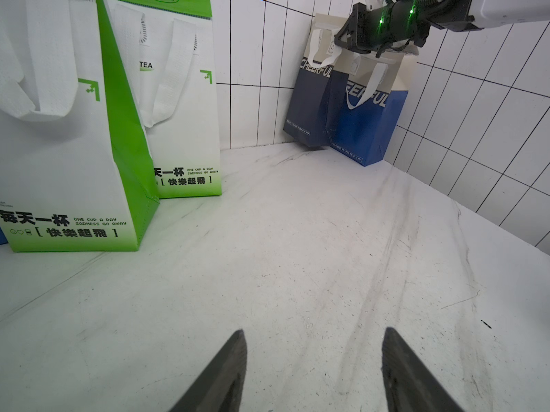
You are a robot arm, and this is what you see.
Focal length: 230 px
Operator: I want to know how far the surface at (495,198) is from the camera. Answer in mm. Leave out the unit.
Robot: 520
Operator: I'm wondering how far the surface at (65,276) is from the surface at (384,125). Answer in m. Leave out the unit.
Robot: 0.652
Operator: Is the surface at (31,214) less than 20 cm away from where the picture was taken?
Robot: no
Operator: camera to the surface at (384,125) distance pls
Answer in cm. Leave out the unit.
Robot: 58.0
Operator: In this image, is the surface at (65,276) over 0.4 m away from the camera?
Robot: no
